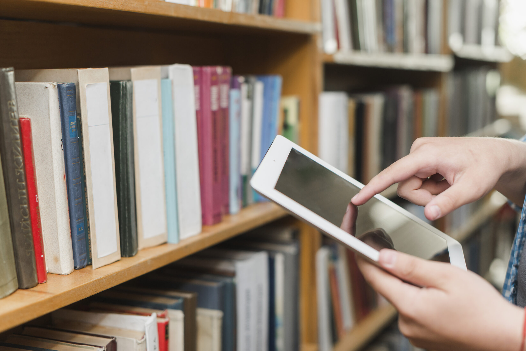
- What's the as-the-crow-flies distance from the hardcover book seen at (93, 155) to the blue book with gold lettering seen at (72, 171)? Reply in plain English.
- Close to 27 millimetres.
- Need the closer of the red book seen at (32, 197) and the light blue book seen at (169, 161) to the camera. Reply in plain English.
- The red book is in front.
- Can you tell me whether the red book seen at (32, 197) or the dark green book seen at (125, 164) is the bigger object? Reply in plain English.
- The dark green book is the larger one.
- How much does the light blue book seen at (169, 161) measure along its longest side? Reply in plain English.
- Around 187 millimetres, longest side.
- The red book seen at (32, 197) and the dark green book seen at (125, 164): distance? Reply in plain English.
- I get 108 millimetres.
- Depth reading at the blue book with gold lettering seen at (72, 171)? Reply in plain English.
- 636 millimetres, roughly.
